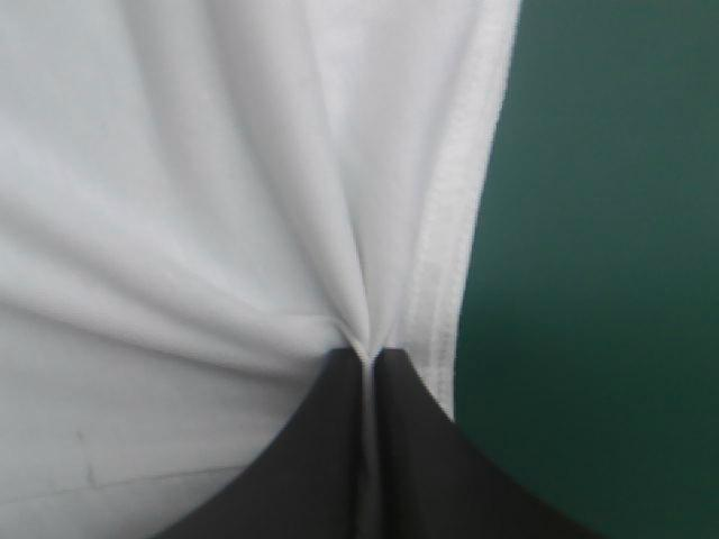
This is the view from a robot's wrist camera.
The 3D distance between the spot at pixel x=75, y=292 and the spot at pixel x=617, y=129 comes to 12.6 centimetres.
The camera is separated from the spot at pixel x=252, y=371 by 12.3 centimetres.
In this image, the depth of the spot at pixel x=75, y=292 is roughly 11.7 centimetres.
When the spot at pixel x=630, y=468 and the spot at pixel x=135, y=65 are compared by distance to the camera, the closer is the spot at pixel x=135, y=65.
